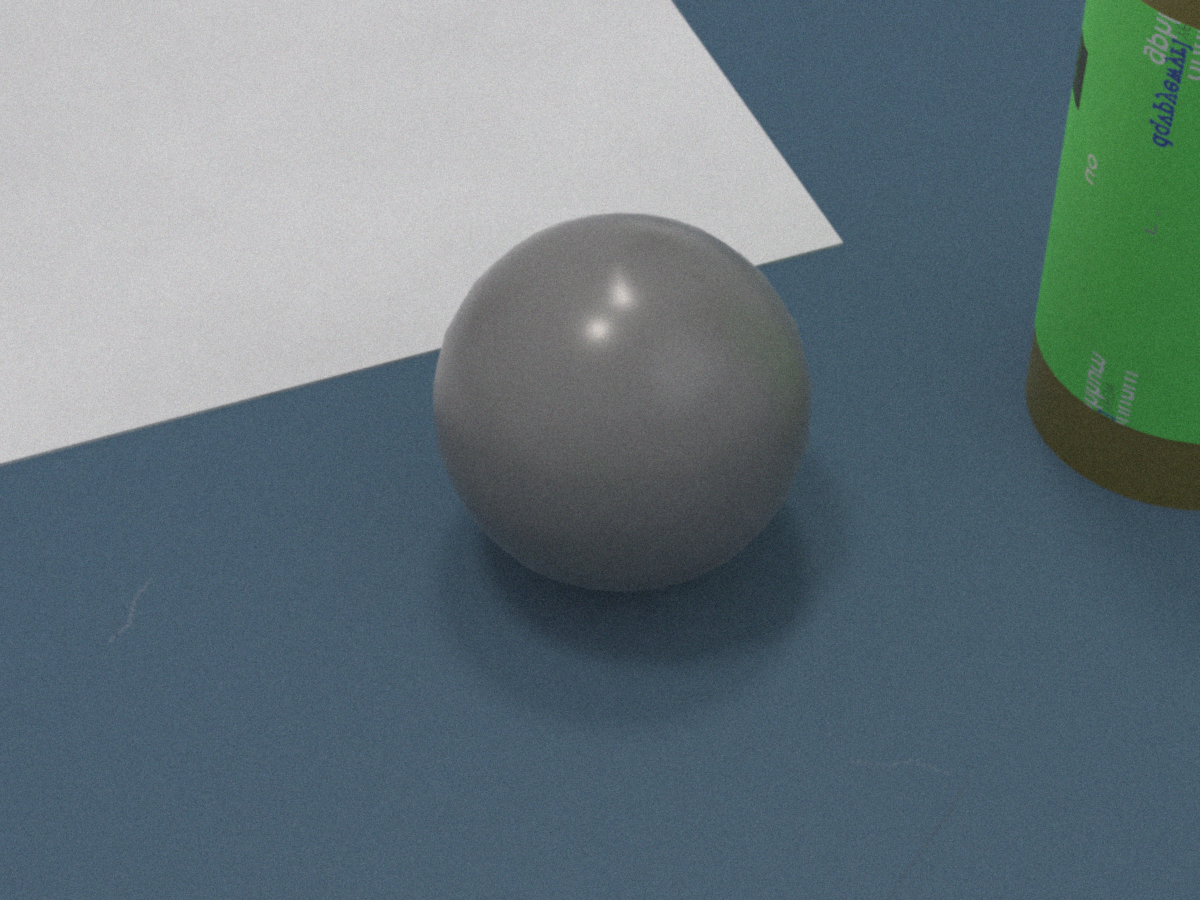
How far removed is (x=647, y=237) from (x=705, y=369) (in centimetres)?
2.3

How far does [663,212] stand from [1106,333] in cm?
10.2

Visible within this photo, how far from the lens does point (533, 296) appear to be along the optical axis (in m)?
0.270

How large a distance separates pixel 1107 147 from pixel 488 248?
0.127 metres

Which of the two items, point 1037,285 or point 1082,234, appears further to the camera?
point 1037,285

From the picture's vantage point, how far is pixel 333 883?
0.876ft

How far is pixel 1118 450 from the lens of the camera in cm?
30.7

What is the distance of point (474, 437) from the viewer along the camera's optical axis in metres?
0.273

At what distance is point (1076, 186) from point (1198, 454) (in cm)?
4.7

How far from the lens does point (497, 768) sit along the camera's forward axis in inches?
11.00

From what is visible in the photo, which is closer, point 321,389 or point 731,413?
point 731,413

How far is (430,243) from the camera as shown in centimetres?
36.4

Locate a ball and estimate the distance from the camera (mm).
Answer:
(622, 402), 263 mm

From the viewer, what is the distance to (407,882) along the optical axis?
10.50 inches

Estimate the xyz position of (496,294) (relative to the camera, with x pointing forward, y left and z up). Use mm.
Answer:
(275, 15, 22)

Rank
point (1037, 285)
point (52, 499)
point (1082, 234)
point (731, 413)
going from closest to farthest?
point (731, 413)
point (1082, 234)
point (52, 499)
point (1037, 285)

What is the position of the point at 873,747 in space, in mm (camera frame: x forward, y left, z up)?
(280, -39, -43)

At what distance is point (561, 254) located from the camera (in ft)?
0.896
